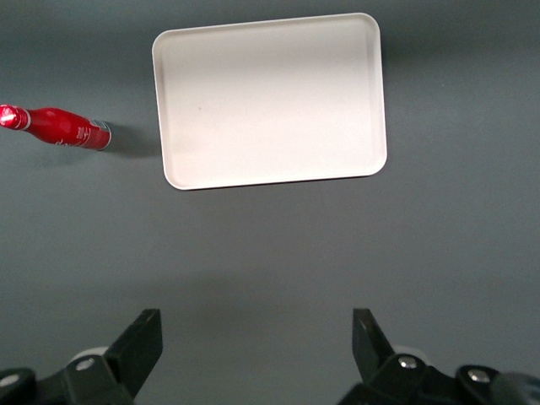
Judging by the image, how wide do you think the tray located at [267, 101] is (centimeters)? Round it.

27 cm

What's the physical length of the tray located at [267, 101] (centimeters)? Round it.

38 cm

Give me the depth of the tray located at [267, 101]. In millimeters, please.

549 mm

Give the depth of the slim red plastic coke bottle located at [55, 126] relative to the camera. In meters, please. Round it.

0.44 m

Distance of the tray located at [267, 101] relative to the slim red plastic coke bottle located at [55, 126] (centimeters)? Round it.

32 cm

